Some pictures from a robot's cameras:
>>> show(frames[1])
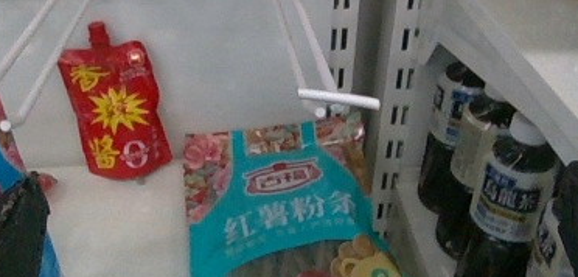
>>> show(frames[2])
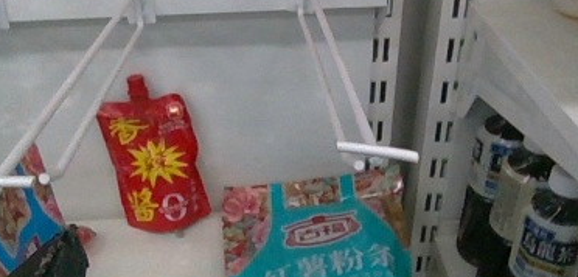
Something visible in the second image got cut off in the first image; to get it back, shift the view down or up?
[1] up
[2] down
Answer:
1
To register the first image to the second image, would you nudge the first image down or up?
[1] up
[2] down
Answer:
2
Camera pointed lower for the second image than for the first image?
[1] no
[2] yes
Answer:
1
